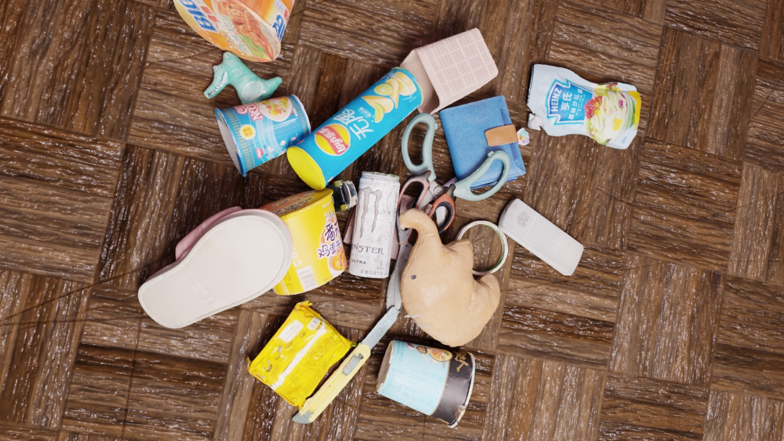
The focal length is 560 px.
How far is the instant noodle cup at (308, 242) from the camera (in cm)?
76.8
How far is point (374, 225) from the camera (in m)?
0.768
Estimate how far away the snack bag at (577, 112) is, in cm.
91.6
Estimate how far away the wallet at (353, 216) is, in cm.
84.6
